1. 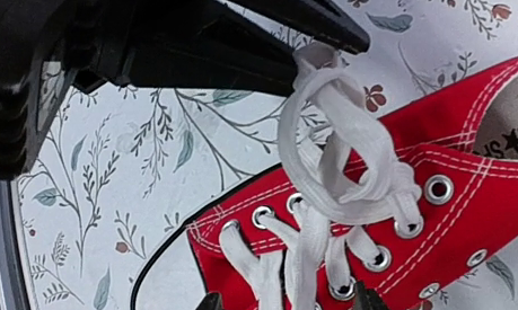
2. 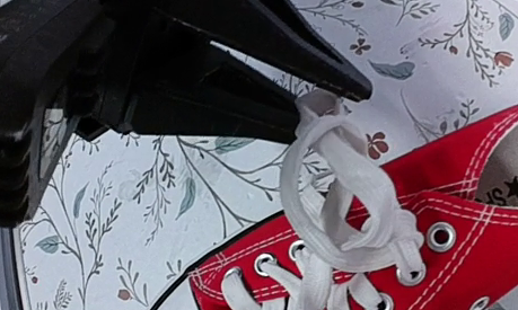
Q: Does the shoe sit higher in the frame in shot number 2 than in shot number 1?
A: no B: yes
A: A: no
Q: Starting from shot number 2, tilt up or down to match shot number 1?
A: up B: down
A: B: down
